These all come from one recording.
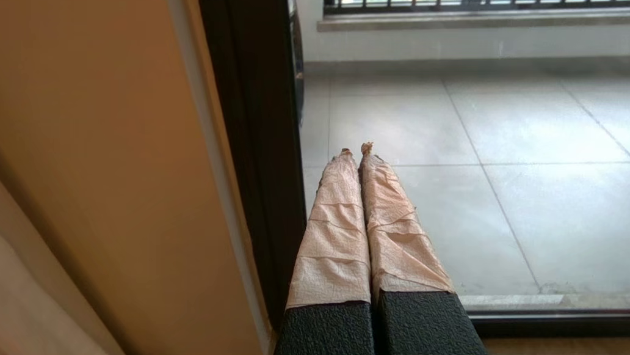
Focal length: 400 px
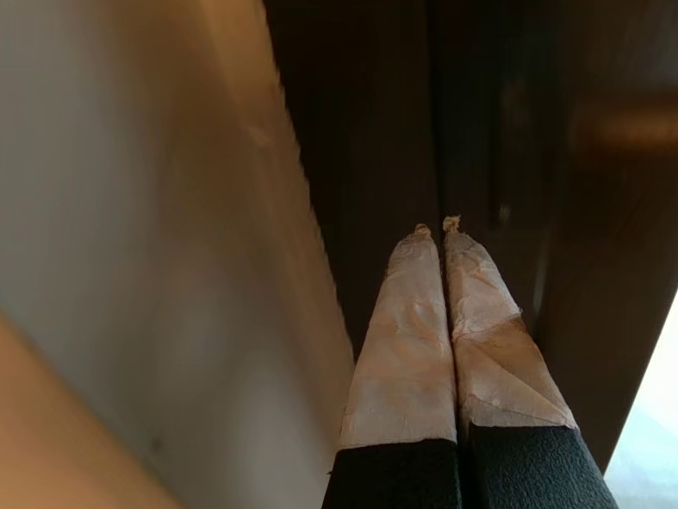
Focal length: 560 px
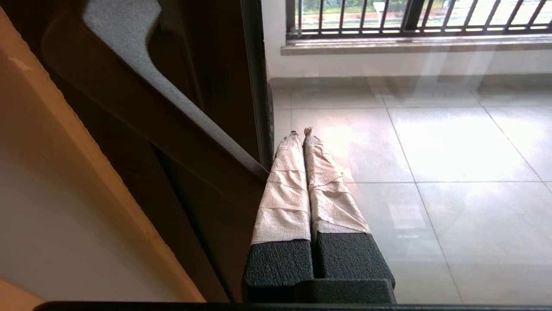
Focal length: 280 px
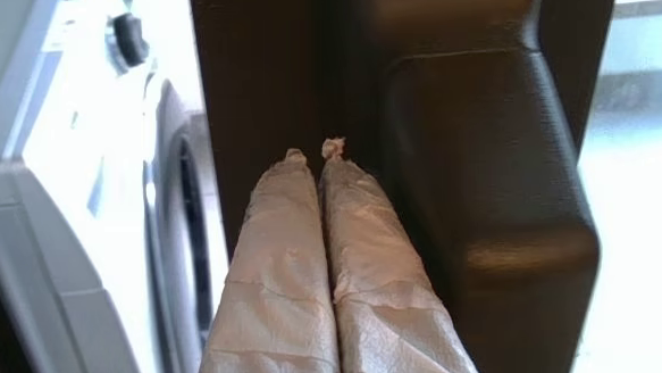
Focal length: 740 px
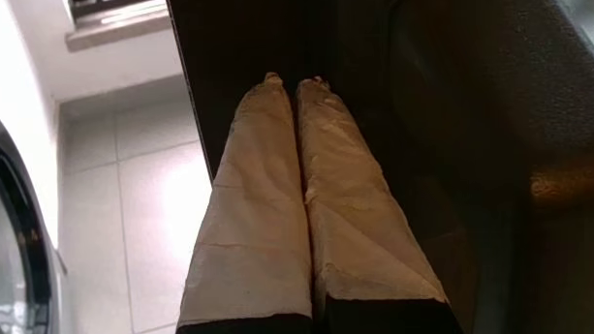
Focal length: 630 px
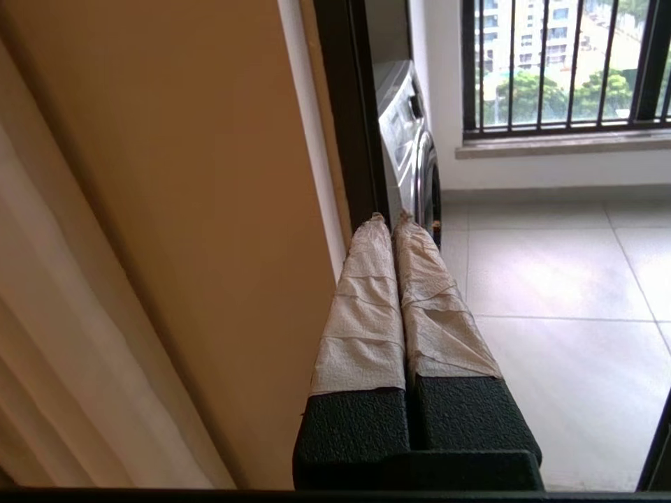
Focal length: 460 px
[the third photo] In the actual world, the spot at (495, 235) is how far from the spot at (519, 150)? Around 54 cm
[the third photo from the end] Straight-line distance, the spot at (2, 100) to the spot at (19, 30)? Around 14 cm
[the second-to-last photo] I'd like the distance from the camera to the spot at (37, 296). Around 103 cm
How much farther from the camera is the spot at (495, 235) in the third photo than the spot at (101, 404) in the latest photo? 61 cm
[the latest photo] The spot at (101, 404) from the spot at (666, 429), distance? Around 85 cm
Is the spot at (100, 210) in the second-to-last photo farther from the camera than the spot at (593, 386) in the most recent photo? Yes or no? Yes
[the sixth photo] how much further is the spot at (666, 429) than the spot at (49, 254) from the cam Around 22 cm
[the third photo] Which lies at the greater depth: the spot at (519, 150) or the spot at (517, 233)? The spot at (519, 150)
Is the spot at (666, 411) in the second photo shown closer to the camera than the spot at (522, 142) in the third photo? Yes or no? Yes
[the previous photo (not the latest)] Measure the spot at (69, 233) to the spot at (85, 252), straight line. Around 9 cm
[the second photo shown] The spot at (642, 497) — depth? Around 96 cm
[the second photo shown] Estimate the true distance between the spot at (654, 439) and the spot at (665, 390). Around 12 cm
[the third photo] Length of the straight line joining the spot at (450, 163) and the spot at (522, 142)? Around 44 cm
